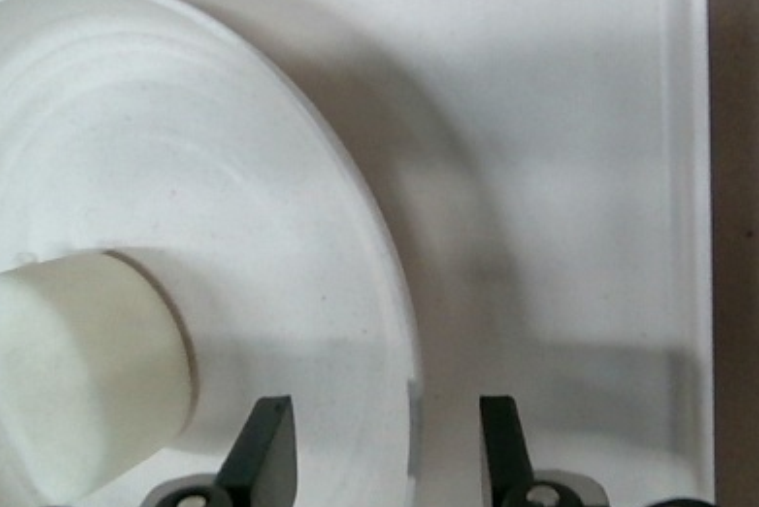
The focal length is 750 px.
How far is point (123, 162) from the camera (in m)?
0.220
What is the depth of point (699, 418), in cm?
16.2
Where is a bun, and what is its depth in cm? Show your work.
Location: (70, 364)
Edges: (41, 263), (134, 466)
Span in pixels = √((134 − 41)² + (466 − 263)²) = 223 px
Actual span ≈ 6.0 cm
Distance from the camera = focal length × actual span / span in pixels = 750 × 6.0 / 223 = 20.2 cm
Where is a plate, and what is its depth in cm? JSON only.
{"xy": [99, 140], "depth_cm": 22.1}
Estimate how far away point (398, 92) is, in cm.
18.4
